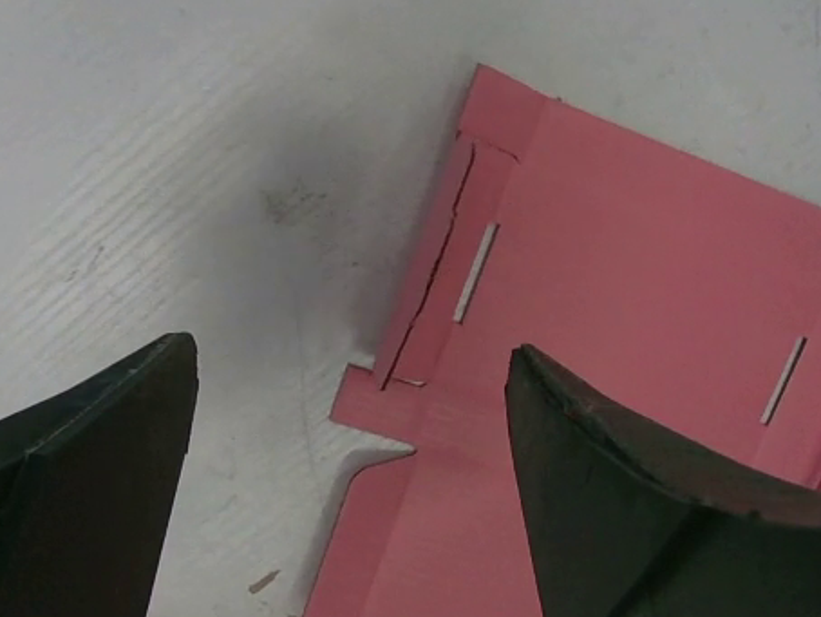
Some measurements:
1. The narrow slit near (800, 344) on the left side of the tool?
(1) No
(2) Yes
1
